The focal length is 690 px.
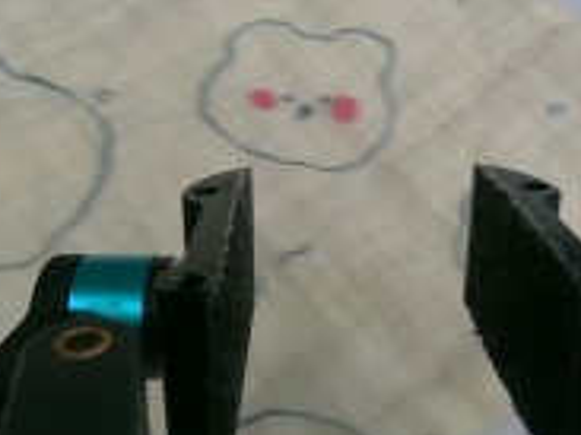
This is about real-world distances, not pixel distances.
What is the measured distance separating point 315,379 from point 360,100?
0.077 meters

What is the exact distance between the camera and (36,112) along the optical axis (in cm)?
18.3

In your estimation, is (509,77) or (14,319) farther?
(509,77)

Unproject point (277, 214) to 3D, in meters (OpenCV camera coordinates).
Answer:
(-0.003, -0.001, 0.173)

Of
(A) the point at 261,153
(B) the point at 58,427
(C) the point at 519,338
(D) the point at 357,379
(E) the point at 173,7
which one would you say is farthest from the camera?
(E) the point at 173,7

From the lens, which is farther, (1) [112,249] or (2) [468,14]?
(2) [468,14]

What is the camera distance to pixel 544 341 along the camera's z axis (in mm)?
79

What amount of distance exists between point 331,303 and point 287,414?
2.8 cm

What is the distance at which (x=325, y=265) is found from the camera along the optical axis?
0.548ft

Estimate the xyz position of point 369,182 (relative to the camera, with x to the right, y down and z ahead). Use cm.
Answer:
(2.0, -0.9, 17.8)

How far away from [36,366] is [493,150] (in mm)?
146

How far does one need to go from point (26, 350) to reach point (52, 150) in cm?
12.1

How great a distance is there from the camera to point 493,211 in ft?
0.309

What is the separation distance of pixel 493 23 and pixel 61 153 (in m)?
0.129

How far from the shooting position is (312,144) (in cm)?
18.2

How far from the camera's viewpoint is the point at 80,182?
0.174 metres

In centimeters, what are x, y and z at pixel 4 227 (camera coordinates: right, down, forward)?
(-7.0, 0.2, 16.8)

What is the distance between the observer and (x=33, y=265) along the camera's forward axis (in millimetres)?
164

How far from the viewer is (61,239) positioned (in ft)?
0.549

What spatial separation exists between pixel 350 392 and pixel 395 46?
0.100 metres

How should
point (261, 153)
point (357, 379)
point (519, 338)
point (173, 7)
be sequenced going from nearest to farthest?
point (519, 338) < point (357, 379) < point (261, 153) < point (173, 7)

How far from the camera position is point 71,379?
0.062 m

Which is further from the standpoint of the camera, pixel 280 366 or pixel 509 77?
pixel 509 77
